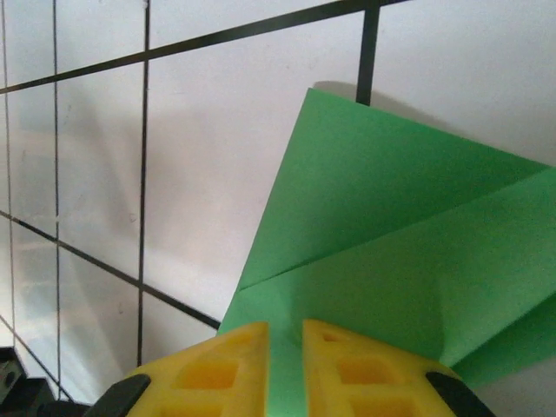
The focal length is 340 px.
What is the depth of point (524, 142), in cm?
6.5
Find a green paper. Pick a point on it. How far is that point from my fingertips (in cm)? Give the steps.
Where the fingertips would meet: at (285, 338), depth ≈ 9.3 cm
Green paper: at (406, 234), depth ≈ 7.5 cm
Ahead = object depth − fingertip depth = 7.5 − 9.3 = -1.8 cm
Right of the fingertips ≈ 2.6 cm
Down from the fingertips ≈ -3.0 cm
Total distance = √(ahead² + right² + down²) = √((-1.8)² + 2.6² + (-3.0)²) = 4.4 cm
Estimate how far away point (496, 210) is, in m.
0.064
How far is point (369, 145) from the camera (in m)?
0.080
